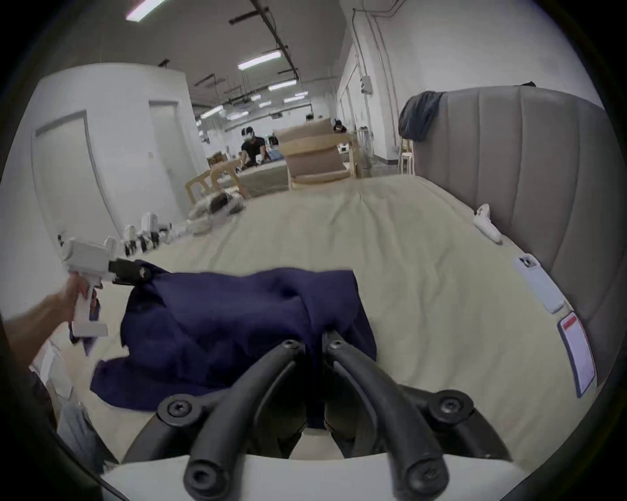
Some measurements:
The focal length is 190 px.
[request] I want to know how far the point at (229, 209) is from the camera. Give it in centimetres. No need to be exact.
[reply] The distance between the lens and the point at (229, 209) is 74 cm.
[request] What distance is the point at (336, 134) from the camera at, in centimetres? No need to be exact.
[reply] The camera sees the point at (336, 134) at a depth of 101 cm.
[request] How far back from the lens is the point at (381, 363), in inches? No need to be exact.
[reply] The range from the camera to the point at (381, 363) is 8 in.
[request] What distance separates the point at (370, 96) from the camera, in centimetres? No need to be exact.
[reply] The point at (370, 96) sits 280 cm from the camera.
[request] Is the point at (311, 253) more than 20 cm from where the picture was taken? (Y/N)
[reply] Y
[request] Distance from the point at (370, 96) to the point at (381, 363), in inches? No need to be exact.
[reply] From the point at (381, 363) to the point at (370, 96) it is 171 in.
